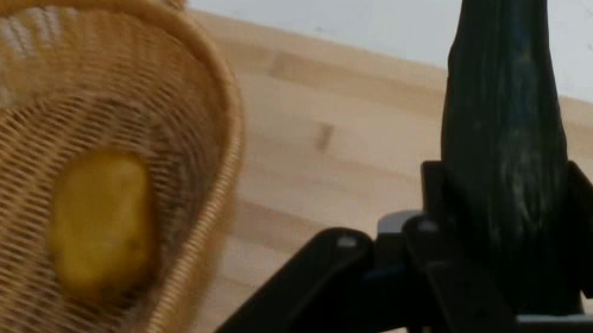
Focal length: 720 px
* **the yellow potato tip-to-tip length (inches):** 3.4
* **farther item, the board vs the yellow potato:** board
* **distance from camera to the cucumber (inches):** 6.6
